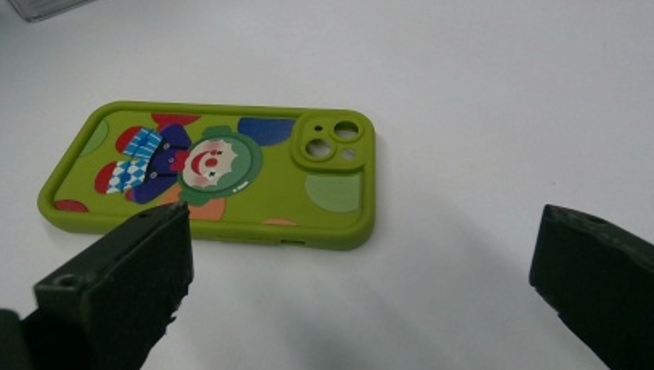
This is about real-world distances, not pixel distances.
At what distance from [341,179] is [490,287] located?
0.077 meters

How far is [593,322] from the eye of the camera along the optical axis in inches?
2.85

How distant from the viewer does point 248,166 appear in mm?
166

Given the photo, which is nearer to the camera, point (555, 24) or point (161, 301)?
point (161, 301)

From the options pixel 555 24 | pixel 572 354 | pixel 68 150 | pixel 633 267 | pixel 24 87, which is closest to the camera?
pixel 633 267

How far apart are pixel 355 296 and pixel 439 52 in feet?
0.567

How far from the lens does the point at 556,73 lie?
0.708 feet

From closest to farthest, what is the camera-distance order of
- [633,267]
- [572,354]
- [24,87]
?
[633,267] < [572,354] < [24,87]

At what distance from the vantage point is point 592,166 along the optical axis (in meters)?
0.174

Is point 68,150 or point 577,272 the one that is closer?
point 577,272

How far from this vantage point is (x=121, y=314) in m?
0.061

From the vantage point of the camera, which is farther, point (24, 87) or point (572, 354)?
point (24, 87)

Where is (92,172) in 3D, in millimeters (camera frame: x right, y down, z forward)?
(-112, -6, 165)

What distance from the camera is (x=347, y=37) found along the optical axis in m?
0.242

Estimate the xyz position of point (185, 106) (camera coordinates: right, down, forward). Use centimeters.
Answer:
(-7.6, -4.2, 18.8)

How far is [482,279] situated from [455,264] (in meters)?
0.012

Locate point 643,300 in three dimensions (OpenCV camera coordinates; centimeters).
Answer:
(5.7, 2.1, 6.3)

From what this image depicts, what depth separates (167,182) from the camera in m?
0.161

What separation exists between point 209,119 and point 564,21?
0.253m

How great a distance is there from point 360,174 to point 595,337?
0.105 metres

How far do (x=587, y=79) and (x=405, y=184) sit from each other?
142 mm

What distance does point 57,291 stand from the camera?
0.176 ft

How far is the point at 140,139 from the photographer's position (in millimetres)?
176
